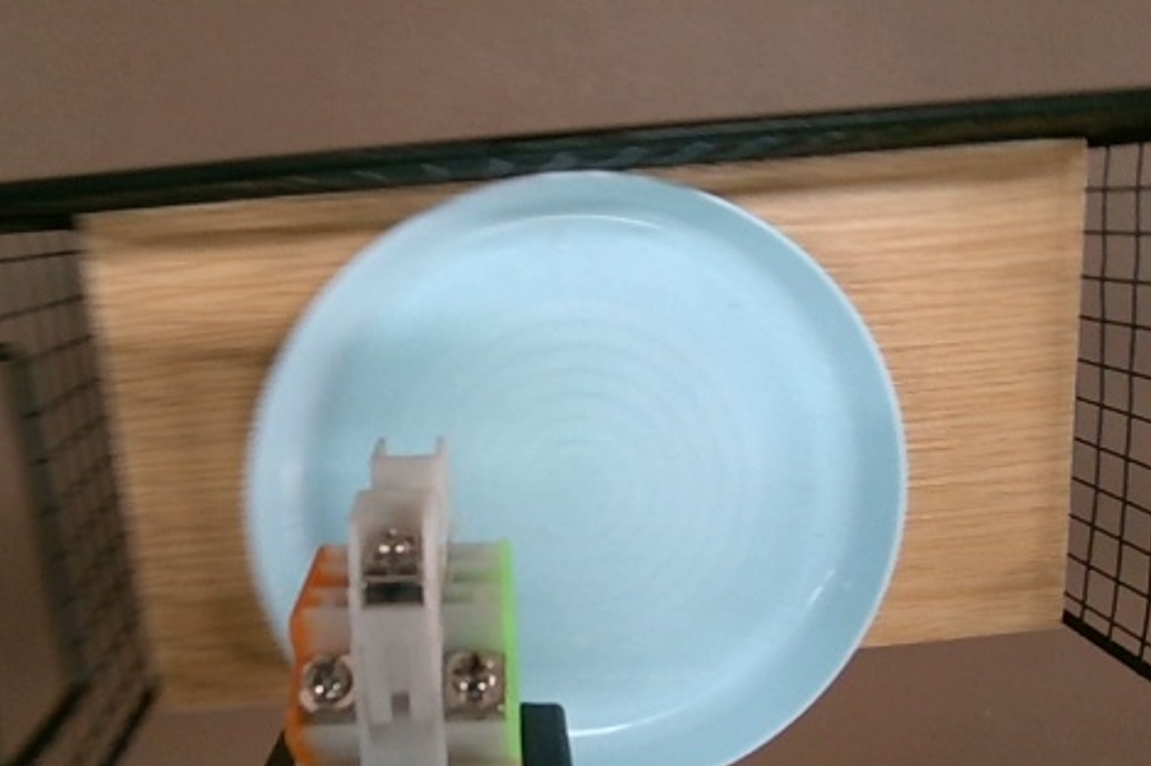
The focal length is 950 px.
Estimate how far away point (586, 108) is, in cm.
41.7
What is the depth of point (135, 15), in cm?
40.0
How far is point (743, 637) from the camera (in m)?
0.294
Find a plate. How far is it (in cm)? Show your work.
Pixel: (657, 392)
Opposite edges: (298, 325), (878, 603)
Size in pixels = √((878 - 298)² + (603 - 325)²) = 643 px
Real size ≈ 18.4 cm
Distance = focal length · real size / size in pixels = 950 · 18.4 / 643 = 27.2 cm
